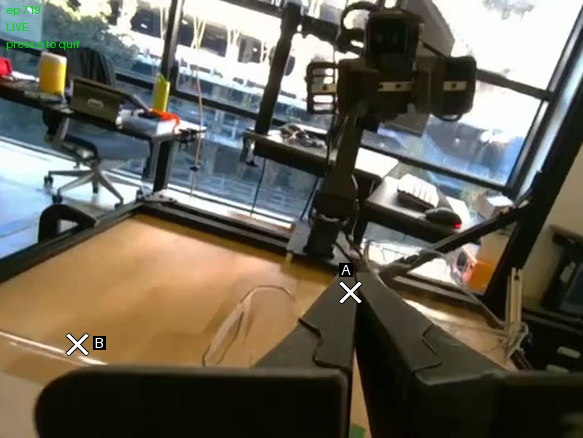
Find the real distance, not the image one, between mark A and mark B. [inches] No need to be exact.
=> 17 inches
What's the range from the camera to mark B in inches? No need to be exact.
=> 17 inches
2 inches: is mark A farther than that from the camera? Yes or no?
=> yes
